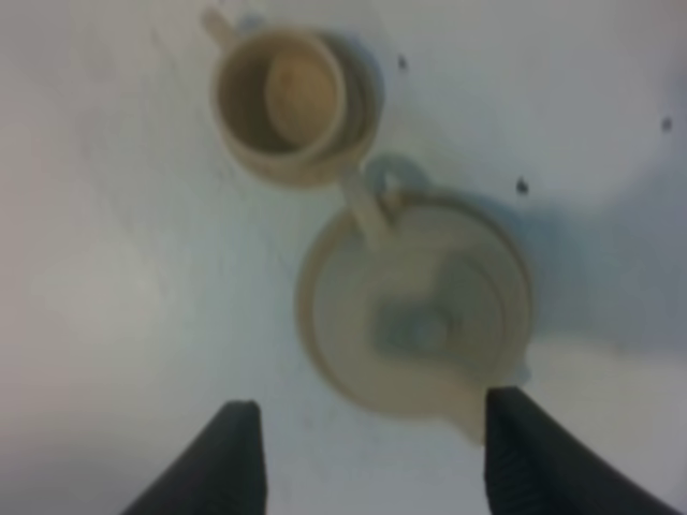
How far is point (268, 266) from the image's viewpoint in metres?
0.308

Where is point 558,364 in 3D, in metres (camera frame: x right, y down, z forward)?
(0.103, 0.049, 0.309)

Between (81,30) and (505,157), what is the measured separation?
0.208 meters

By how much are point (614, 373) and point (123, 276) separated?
9.32 inches

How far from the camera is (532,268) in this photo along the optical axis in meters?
0.307

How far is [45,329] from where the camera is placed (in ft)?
1.016

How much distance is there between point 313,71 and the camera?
29.0 centimetres

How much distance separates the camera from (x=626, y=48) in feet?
1.003

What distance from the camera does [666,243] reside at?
307 millimetres

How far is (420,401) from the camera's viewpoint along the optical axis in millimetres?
305

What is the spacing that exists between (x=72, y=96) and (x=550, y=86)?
22.5cm

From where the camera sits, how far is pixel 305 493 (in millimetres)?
312

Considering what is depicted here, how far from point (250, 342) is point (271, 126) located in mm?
103

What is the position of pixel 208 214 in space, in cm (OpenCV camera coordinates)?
(-6.3, -2.3, 30.8)

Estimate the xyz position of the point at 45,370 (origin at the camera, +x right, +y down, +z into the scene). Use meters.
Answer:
(-0.140, 0.052, 0.310)

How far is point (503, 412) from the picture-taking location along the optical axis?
0.104 metres

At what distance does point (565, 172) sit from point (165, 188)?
0.618ft
